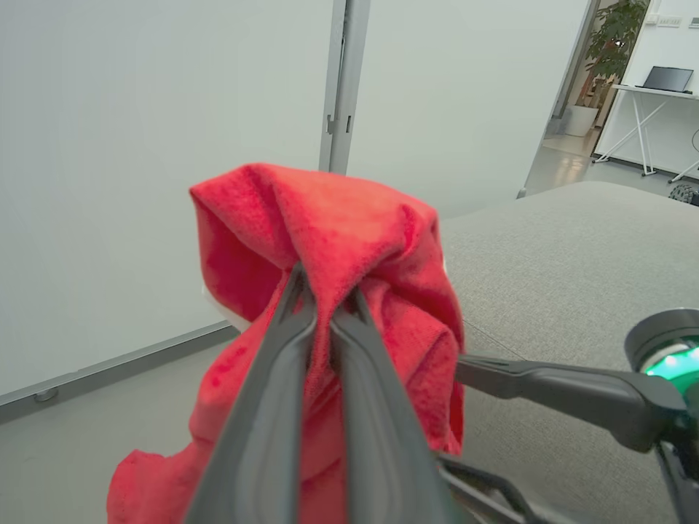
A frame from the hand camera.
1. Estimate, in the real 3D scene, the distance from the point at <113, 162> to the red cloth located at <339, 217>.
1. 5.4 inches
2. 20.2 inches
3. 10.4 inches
2
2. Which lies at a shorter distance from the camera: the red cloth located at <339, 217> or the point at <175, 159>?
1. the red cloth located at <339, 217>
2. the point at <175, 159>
1
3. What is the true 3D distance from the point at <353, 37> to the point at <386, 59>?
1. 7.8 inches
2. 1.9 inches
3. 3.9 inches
3
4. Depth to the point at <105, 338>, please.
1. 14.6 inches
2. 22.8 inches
2
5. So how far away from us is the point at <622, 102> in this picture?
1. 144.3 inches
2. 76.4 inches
1
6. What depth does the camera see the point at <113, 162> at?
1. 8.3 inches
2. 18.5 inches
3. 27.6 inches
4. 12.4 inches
2
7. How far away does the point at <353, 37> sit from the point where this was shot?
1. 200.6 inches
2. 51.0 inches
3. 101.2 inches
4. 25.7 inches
4
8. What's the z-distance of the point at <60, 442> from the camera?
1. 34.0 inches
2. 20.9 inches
2
